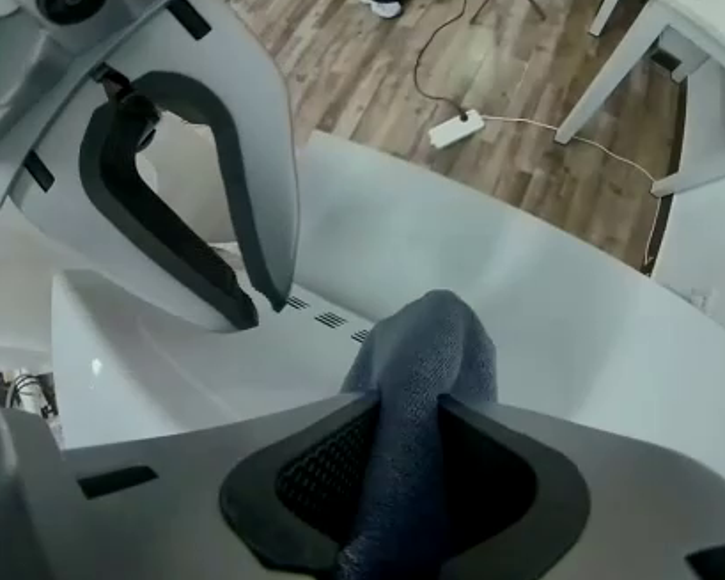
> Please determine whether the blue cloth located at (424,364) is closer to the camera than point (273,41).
Yes.
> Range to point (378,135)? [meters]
I'd say 1.079 meters.
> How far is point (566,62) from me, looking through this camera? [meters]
Its depth is about 0.744 meters.
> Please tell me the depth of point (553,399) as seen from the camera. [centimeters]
Point (553,399) sits about 26.1 centimeters away.
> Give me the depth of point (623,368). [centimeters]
Maybe 23.0 centimeters.
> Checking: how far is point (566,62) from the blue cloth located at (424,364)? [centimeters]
Somewhere around 152.3 centimeters.
